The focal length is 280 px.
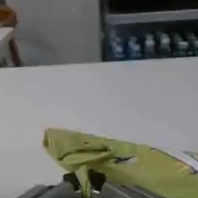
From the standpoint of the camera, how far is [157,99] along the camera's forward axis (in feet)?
1.515

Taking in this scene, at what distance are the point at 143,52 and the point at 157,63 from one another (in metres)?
0.812

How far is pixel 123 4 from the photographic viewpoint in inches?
50.85

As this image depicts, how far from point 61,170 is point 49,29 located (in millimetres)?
1664

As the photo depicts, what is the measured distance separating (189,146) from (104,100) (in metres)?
0.161

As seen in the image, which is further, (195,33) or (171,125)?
(195,33)

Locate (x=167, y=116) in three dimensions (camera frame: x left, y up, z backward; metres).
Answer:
(-0.096, -0.025, -0.418)

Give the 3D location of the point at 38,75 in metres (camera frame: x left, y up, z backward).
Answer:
(0.125, 0.047, -0.570)

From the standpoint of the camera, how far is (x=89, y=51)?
75.98 inches

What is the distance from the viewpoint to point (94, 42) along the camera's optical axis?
1.897 m

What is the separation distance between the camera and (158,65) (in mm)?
582

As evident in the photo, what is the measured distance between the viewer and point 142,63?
59.5cm

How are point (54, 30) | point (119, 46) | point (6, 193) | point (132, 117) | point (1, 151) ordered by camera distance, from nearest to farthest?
point (6, 193) < point (1, 151) < point (132, 117) < point (119, 46) < point (54, 30)

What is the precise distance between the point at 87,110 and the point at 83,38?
1511mm

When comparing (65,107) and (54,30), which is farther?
(54,30)

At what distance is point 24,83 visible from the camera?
54.0 cm

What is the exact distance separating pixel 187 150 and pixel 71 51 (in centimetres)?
165.9

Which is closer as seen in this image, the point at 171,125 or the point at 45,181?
the point at 45,181

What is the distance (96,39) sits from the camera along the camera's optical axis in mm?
1887

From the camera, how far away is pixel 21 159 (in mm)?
342

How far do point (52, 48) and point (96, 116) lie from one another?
1.584m

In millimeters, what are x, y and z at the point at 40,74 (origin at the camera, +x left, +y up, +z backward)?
(122, 51, -577)

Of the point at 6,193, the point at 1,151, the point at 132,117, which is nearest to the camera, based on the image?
the point at 6,193
